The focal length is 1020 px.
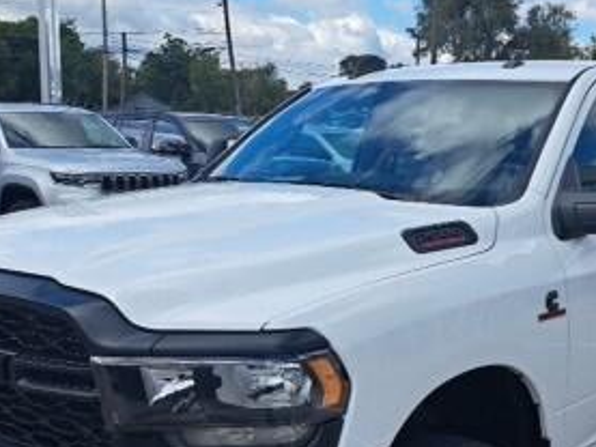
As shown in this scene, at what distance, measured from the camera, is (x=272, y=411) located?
2381 mm

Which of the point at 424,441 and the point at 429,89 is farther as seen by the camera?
the point at 429,89

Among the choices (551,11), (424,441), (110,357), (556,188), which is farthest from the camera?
(551,11)

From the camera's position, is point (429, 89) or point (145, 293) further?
point (429, 89)

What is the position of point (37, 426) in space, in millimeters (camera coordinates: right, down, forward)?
(-648, 513, 2627)

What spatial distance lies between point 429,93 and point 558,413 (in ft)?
4.62

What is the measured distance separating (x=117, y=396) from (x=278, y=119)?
2.45 m

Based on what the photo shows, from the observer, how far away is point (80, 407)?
2504 mm

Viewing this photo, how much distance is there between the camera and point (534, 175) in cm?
337

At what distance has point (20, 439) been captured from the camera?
2.70m

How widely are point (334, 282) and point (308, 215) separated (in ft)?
1.82

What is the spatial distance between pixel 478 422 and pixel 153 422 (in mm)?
1240

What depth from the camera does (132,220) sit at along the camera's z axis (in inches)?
127

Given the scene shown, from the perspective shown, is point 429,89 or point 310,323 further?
point 429,89

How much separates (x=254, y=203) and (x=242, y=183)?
23.4 inches

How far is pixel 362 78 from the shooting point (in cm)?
462

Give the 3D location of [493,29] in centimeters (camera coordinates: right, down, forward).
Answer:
(1295, -1283, 6779)

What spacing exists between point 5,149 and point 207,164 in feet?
25.2

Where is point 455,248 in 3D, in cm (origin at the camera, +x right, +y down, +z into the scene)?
(47, 7, 301)

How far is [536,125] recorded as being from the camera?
11.7ft

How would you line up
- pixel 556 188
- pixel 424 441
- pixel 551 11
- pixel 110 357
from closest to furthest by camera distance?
1. pixel 110 357
2. pixel 424 441
3. pixel 556 188
4. pixel 551 11

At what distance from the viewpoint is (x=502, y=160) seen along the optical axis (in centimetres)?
350

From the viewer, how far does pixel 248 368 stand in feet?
7.85
